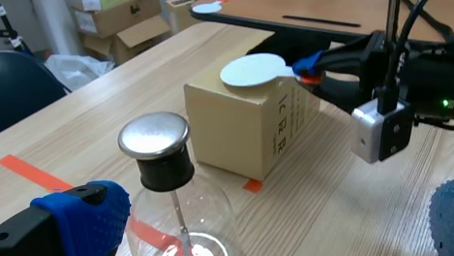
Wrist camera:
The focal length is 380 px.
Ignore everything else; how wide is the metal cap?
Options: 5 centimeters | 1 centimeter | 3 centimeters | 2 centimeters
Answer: 5 centimeters
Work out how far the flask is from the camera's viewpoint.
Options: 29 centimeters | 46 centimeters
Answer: 29 centimeters
